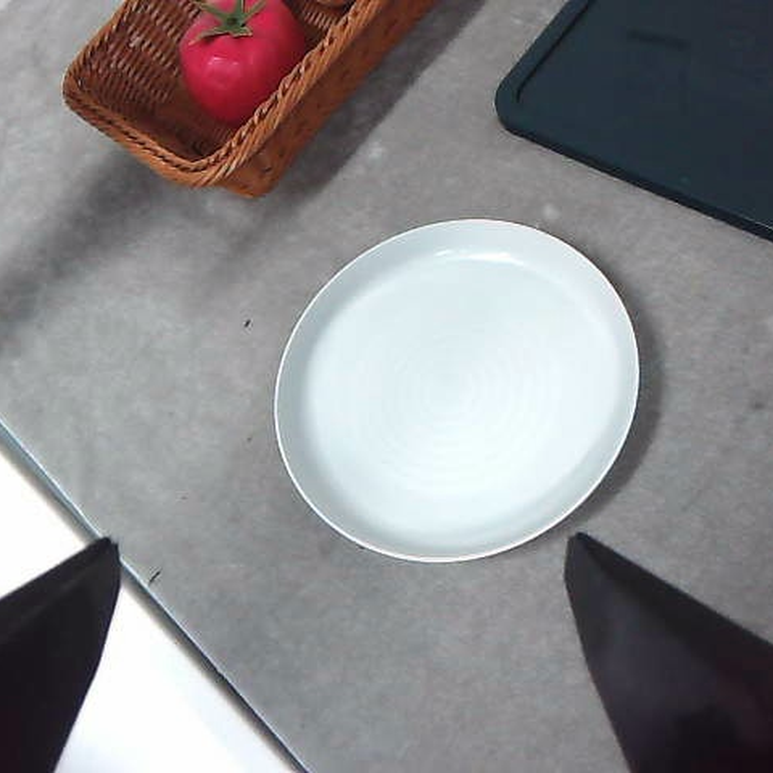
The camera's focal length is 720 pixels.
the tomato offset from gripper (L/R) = left by 6.2 cm
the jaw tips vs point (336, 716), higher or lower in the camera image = higher
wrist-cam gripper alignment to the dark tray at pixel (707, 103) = right by 19.1 cm, up by 7.1 cm
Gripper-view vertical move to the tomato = up
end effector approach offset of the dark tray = 30.6 cm
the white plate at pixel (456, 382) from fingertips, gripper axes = right by 5.9 cm, down by 6.4 cm, forward by 24.8 cm
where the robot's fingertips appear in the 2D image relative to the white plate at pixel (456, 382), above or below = below
